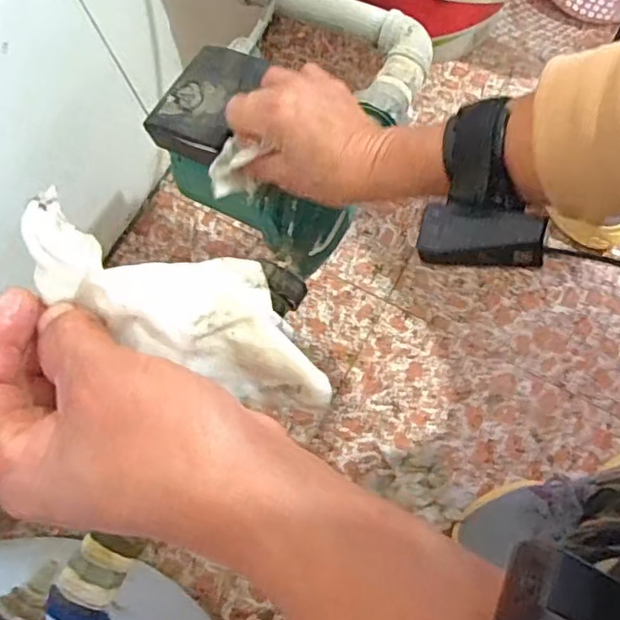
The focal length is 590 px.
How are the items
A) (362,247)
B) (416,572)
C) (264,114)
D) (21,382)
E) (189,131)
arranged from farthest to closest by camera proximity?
(362,247), (189,131), (264,114), (21,382), (416,572)

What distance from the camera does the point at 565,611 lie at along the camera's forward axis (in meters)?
0.140

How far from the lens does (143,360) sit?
0.626 ft

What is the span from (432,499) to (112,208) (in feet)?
1.568

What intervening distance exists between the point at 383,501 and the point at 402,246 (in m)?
0.515

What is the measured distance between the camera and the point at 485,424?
0.631 meters

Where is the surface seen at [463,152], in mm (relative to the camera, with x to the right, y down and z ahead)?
(85, -87, 321)

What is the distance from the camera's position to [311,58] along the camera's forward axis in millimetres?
785

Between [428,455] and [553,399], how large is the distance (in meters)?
0.150

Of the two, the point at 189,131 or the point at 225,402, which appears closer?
the point at 225,402

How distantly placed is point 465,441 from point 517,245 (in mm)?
361

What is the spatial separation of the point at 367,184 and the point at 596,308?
0.415m

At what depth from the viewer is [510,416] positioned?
631mm

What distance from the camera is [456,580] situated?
0.605 ft

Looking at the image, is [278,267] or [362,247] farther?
[362,247]

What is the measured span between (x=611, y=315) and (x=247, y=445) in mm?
584

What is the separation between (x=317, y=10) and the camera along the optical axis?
0.544m

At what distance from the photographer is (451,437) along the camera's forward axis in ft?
2.062

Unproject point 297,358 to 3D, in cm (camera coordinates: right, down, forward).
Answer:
(-0.5, 1.9, 23.8)

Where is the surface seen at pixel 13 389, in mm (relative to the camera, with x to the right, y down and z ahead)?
(-103, 28, 215)

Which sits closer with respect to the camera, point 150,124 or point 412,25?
point 150,124

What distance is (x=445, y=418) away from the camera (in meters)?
0.635

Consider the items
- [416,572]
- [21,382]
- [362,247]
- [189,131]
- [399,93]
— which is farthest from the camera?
[362,247]
